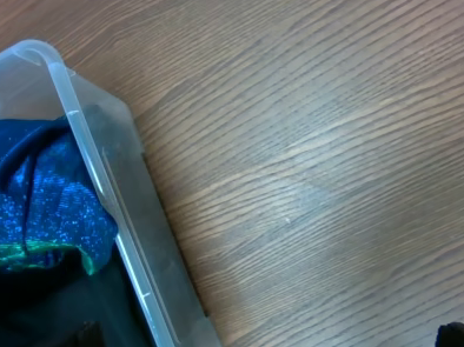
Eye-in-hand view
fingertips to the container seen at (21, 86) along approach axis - 296 mm
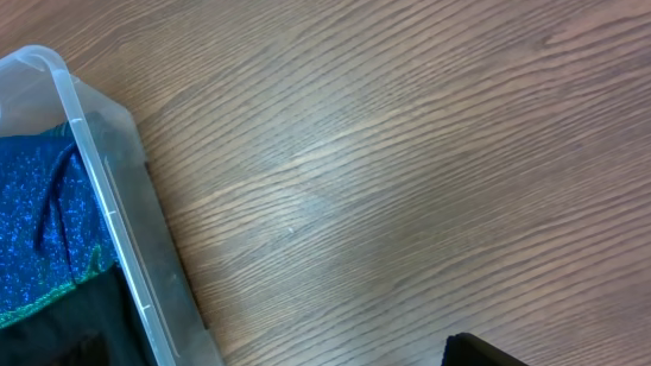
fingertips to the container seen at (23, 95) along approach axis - 302 mm
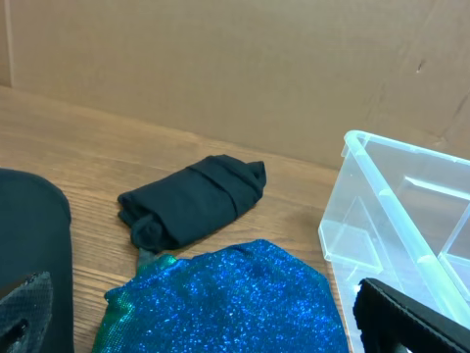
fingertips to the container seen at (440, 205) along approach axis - 267 mm
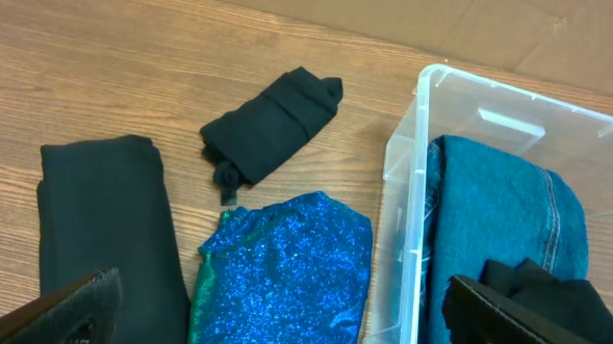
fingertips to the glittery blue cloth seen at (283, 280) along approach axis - 169 mm
